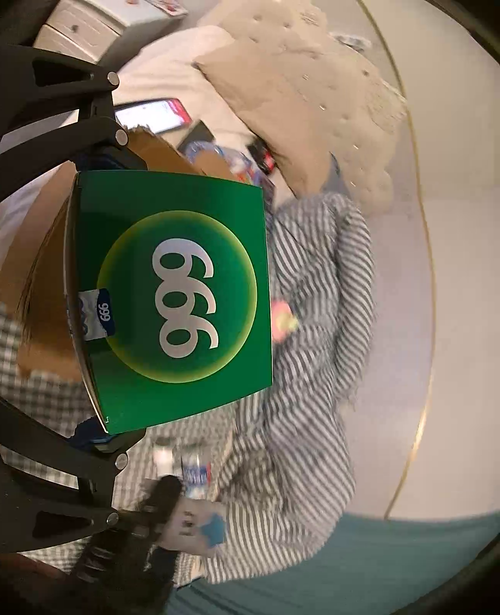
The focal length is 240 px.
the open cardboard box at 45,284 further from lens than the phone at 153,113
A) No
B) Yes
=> A
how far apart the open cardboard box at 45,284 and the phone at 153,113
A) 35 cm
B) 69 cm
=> A
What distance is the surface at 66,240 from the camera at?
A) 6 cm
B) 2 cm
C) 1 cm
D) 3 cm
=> A
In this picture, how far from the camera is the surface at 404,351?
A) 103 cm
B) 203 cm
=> A
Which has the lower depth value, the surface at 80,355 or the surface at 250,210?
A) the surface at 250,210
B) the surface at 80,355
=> B
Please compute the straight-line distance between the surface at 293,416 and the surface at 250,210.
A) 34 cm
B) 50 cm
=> B
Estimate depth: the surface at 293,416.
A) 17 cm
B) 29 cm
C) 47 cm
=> C
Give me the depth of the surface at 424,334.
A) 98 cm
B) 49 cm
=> A
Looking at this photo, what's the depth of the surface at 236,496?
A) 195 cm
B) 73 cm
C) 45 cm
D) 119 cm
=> C
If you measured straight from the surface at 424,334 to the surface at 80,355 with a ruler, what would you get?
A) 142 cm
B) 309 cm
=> A
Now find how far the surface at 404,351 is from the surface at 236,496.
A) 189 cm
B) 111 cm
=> B
